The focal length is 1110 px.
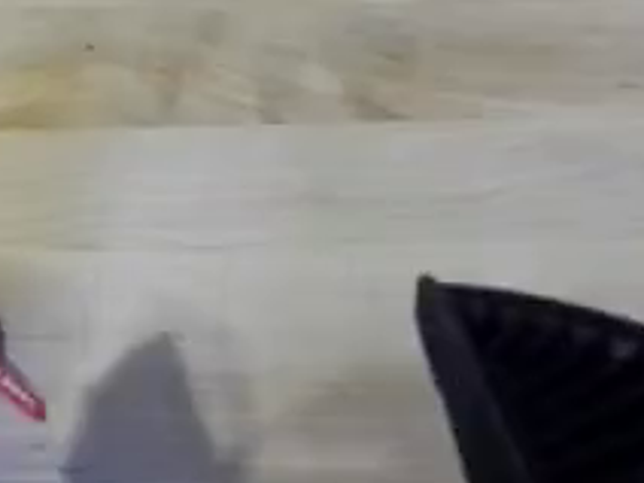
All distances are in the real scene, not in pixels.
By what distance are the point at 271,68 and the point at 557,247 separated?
0.120 m

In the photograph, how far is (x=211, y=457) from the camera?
383 millimetres

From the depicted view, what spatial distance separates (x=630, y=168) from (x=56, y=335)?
0.211 meters

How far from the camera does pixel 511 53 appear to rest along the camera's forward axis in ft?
1.373

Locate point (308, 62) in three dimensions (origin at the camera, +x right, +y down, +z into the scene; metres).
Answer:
(-0.006, -0.067, 0.414)

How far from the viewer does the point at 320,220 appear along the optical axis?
0.402 meters

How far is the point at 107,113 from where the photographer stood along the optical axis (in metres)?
0.407

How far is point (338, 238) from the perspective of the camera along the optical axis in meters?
0.401

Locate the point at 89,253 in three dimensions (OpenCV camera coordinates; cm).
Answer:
(-8.4, 0.4, 39.5)

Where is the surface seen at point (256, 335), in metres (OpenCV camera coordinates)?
(-0.024, 0.033, 0.392)

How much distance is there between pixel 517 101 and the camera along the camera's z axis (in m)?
0.414

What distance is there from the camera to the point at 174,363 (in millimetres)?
389

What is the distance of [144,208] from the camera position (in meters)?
0.400

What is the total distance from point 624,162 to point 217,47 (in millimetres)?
151

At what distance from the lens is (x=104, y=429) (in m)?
0.383

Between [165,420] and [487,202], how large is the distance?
0.137 m
